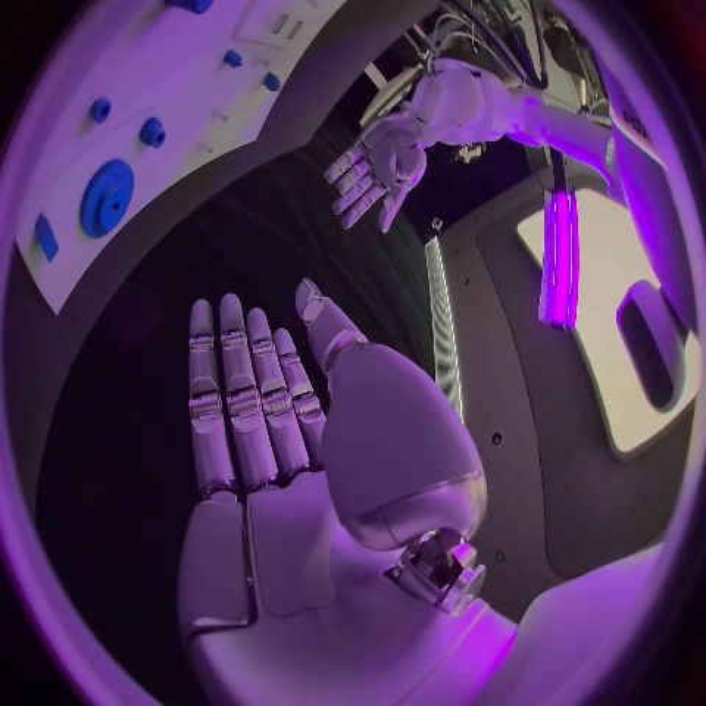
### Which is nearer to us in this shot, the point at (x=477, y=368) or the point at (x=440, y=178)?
point at (x=477, y=368)

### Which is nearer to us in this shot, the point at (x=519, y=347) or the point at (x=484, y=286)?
point at (x=519, y=347)

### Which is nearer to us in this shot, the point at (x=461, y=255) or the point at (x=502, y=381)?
point at (x=502, y=381)

